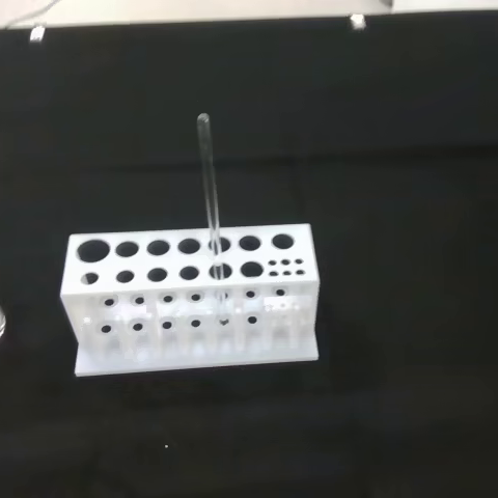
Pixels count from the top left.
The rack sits 58.7 centimetres from the camera.
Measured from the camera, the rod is 52.2 centimetres away.
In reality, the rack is 13.2 centimetres wide.
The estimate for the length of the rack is 22.8 centimetres.
